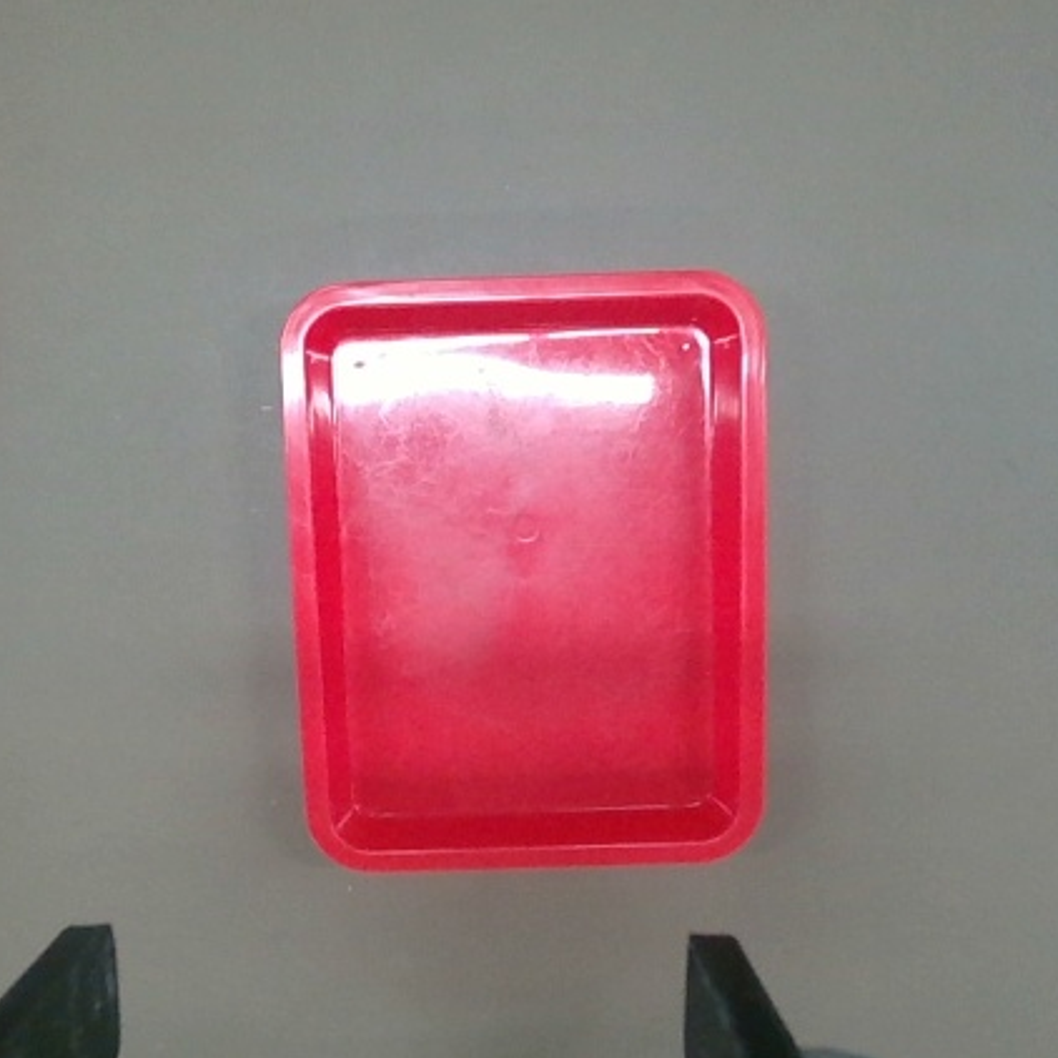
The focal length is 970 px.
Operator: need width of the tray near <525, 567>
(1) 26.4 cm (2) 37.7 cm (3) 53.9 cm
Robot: 1
